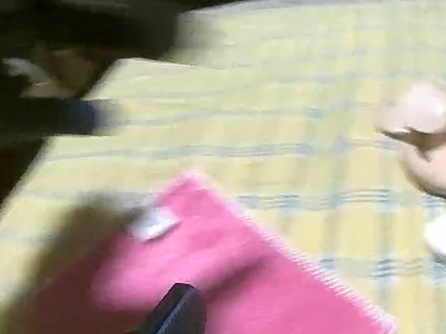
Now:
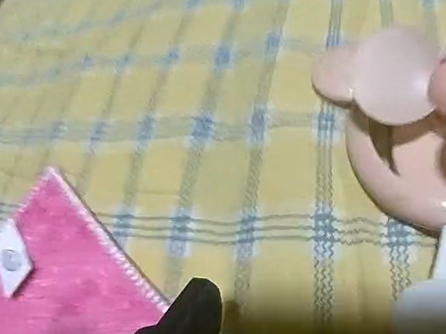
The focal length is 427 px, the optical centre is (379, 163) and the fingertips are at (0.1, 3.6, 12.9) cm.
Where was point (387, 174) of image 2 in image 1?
[422, 163]
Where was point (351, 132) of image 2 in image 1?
[401, 149]
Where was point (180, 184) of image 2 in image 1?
[288, 179]
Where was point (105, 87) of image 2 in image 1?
[225, 127]
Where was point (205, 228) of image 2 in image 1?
[308, 201]
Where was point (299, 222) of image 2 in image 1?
[369, 194]
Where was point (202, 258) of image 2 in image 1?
[306, 217]
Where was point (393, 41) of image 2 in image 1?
[424, 88]
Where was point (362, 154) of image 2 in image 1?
[407, 158]
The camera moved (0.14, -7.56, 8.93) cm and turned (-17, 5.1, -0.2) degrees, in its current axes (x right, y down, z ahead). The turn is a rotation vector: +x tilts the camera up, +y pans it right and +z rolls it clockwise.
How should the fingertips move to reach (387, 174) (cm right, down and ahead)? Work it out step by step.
Same point in image 1: (422, 163)
Lens distortion: small
With the camera's turn undone = (422, 163) rotated by (17, -5.1, 0.2) degrees = (385, 33)
Disparity in y = 33 - 174 = -141 px
Pixels from centre = 33 - 163 = -130 px
Depth = (focal length × move down - pixels from centre × move ahead) / disparity = (427 × (-7.56) - (-130) × 8.93) / (-141) = (-3228.12 - (-1160.9)) / (-141) = -2067.22 / (-141) = 14.7 cm
Right of the camera = (x - centre x) × depth / focal length = (387 - 379) × 14.7 / 427 = 0.3 cm
Down from the camera = (y - centre y) × depth / focal length = (174 - 163) × 14.7 / 427 = 0.4 cm
From the fingertips = (right, down, depth) - fingertips = (0.3, 0.4, 14.7) - (0.1, 3.6, 12.9) = (0.2, -3.2, 1.8) cm
Between the fingers? no
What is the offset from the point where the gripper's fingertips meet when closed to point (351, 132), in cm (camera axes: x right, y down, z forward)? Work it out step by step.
Same point in image 1: (401, 149)
Lens distortion: small
With the camera's turn undone = (401, 149) rotated by (17, -5.1, 0.2) degrees = (363, 17)
Disparity in y = 17 - 132 = -115 px
Pixels from centre = 17 - 163 = -146 px
Depth = (focal length × move down - pixels from centre × move ahead) / disparity = (427 × (-7.56) - (-146) × 8.93) / (-115) = (-3228.12 - (-1303.78)) / (-115) = -1924.34 / (-115) = 16.7 cm
Right of the camera = (x - centre x) × depth / focal length = (351 - 379) × 16.7 / 427 = -1.1 cm
Down from the camera = (y - centre y) × depth / focal length = (132 - 163) × 16.7 / 427 = -1.2 cm
From the fingertips = (right, down, depth) - fingertips = (-1.1, -1.2, 16.7) - (0.1, 3.6, 12.9) = (-1.2, -4.8, 3.8) cm
Between the fingers? no
